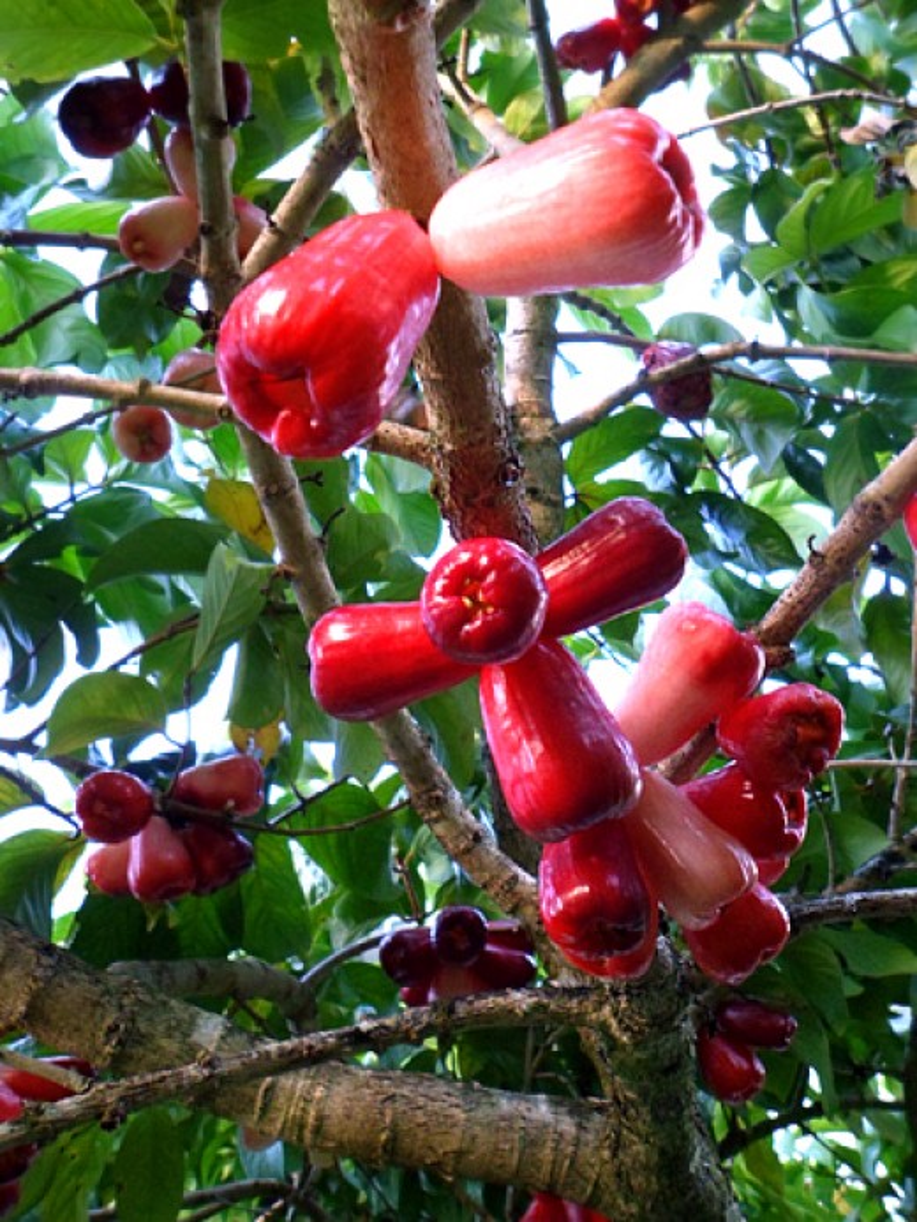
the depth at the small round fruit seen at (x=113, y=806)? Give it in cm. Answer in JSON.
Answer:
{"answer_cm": 104.6}
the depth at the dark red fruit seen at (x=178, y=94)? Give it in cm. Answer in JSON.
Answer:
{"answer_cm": 102.2}
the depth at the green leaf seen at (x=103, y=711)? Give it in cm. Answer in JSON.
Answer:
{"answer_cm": 104.0}
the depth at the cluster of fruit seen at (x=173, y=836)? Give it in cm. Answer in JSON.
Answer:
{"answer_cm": 108.3}
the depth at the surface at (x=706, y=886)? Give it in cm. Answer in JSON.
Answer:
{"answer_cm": 76.4}
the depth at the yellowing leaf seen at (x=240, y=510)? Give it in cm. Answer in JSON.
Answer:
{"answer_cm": 109.5}
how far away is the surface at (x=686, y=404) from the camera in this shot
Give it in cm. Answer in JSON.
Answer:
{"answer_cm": 118.0}
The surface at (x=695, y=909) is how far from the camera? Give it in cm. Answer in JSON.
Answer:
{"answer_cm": 77.0}
